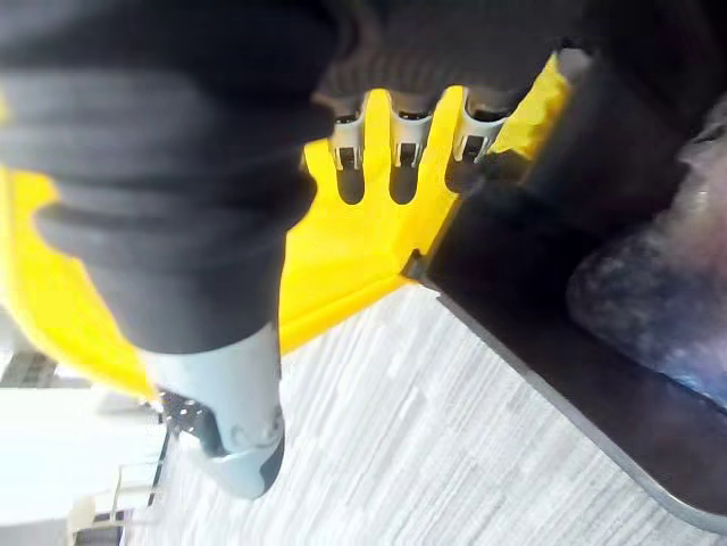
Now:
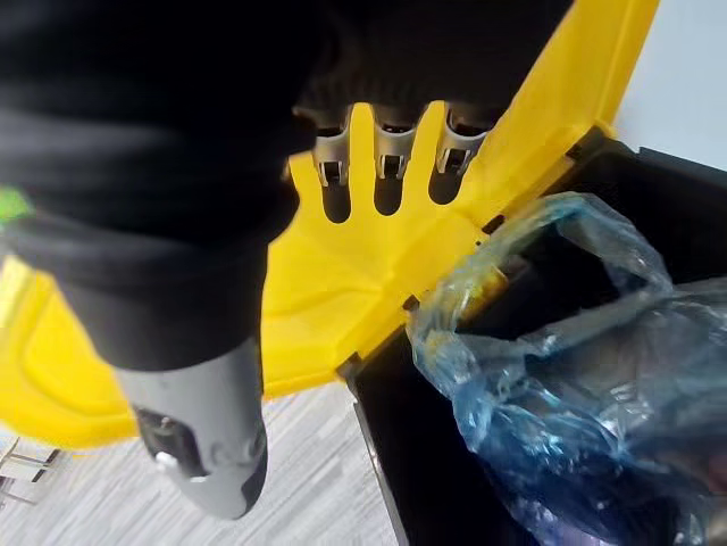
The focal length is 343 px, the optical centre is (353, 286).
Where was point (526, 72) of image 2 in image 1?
on the gripper
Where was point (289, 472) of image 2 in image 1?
[374, 417]
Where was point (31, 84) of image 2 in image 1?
on the gripper
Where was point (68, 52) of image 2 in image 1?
on the gripper
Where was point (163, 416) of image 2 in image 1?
on the gripper
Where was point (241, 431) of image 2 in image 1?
on the gripper
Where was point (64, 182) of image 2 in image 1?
on the gripper
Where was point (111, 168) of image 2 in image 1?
on the gripper
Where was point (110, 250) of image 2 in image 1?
on the gripper
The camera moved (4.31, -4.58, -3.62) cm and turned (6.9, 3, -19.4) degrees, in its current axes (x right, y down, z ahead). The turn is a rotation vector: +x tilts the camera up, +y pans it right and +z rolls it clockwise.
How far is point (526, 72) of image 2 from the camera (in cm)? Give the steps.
Match in image 1: it moves with the camera, so can't triangulate
Depth ≈ 6.0 cm
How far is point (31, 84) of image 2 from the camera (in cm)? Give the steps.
Match in image 1: it moves with the camera, so can't triangulate
Depth ≈ 3.0 cm
